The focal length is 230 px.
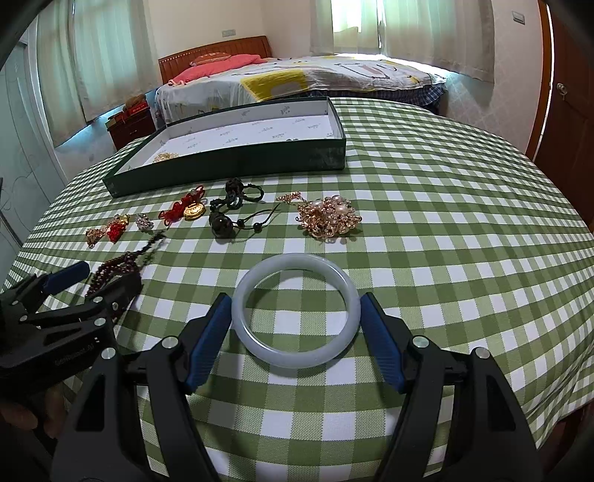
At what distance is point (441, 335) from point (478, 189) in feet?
0.62

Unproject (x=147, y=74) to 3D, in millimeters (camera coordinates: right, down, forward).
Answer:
(-1500, -1658, 1464)

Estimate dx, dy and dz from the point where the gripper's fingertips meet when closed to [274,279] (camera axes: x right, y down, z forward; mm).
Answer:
(-15, -11, 13)

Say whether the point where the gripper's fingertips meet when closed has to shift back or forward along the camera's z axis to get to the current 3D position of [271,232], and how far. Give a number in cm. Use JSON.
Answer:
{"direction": "forward", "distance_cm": 4.2}

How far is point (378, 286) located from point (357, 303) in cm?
2.3

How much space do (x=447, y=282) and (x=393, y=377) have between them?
0.09 meters

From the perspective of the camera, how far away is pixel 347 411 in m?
0.08

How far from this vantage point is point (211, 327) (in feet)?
0.28

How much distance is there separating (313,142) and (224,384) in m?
0.20

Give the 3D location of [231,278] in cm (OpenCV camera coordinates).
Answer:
(-4.3, 2.6, 14.6)

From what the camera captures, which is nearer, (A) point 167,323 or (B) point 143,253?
(A) point 167,323

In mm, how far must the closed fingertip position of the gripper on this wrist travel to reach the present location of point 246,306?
31

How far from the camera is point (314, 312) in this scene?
0.409 feet

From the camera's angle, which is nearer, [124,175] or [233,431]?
[233,431]

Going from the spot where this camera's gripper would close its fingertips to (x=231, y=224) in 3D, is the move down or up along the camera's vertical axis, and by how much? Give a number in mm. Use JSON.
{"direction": "up", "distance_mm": 48}

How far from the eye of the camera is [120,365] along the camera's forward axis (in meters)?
0.05

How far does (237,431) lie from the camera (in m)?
0.08

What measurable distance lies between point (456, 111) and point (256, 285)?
176.8 cm

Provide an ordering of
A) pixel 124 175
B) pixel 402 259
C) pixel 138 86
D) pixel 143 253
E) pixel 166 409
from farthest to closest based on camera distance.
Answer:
pixel 138 86
pixel 124 175
pixel 143 253
pixel 402 259
pixel 166 409

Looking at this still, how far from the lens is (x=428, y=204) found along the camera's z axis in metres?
0.18

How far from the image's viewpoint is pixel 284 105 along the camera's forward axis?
352 mm

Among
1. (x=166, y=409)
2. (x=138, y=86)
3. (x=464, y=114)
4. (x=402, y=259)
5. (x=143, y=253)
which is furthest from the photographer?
(x=138, y=86)

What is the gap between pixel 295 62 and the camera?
3.380ft

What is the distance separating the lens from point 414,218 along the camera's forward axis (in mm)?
169

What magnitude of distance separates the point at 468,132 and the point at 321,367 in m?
0.48

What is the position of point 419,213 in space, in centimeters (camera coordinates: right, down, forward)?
(10.3, -2.2, 17.2)
